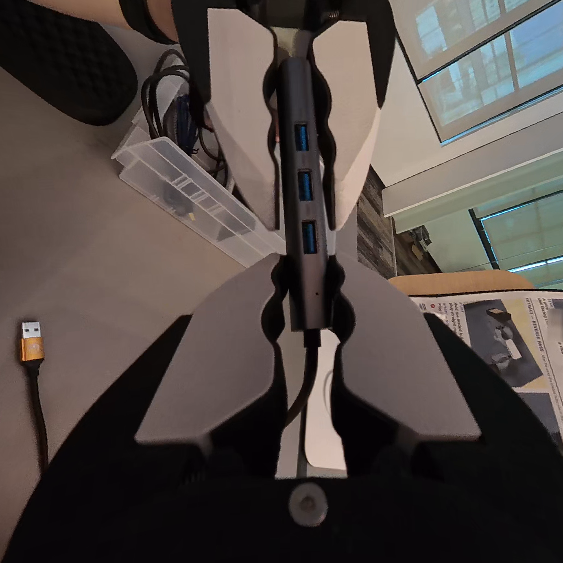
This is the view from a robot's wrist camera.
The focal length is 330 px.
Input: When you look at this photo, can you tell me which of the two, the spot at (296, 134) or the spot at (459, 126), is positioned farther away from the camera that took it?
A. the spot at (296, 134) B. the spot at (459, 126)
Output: B
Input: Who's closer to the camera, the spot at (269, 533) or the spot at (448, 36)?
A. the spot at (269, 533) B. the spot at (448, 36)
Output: A
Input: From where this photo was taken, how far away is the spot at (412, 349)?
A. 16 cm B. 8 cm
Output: B
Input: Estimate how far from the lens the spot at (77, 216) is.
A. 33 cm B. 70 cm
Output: A
